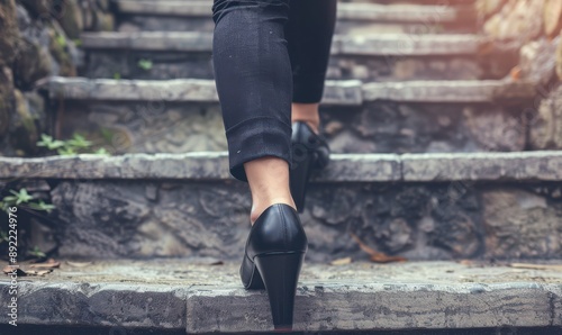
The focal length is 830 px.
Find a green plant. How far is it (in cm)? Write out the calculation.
Location: (69, 145)
Opposite edges: (37, 142), (106, 150)
Apparent span = √((106 - 37)² + (150 - 142)²) = 69 px
Physical span ≈ 12.4 cm
Distance from the camera = focal length × physical span / apparent span = 830 × 12.4 / 69 = 149.2 cm
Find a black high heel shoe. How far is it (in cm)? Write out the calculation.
Location: (275, 260)
Opposite edges: (275, 205), (275, 329)
Apparent span = 329 - 205 = 124 px
Physical span ≈ 15.3 cm
Distance from the camera = focal length × physical span / apparent span = 830 × 15.3 / 124 = 102.4 cm
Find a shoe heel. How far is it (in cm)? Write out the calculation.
Location: (280, 284)
Opposite edges: (279, 254), (283, 331)
Apparent span = √((283 - 279)² + (331 - 254)²) = 77 px
Physical span ≈ 9.4 cm
Distance from the camera = focal length × physical span / apparent span = 830 × 9.4 / 77 = 101.3 cm
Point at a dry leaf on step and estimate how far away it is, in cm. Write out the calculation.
Location: (375, 253)
Opposite edges: (350, 233), (405, 261)
Apparent span = √((405 - 350)² + (261 - 233)²) = 62 px
Physical span ≈ 9.9 cm
Distance from the camera = focal length × physical span / apparent span = 830 × 9.9 / 62 = 132.5 cm
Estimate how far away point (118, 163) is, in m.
1.308
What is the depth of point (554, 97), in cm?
148.7
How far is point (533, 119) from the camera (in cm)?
154.6
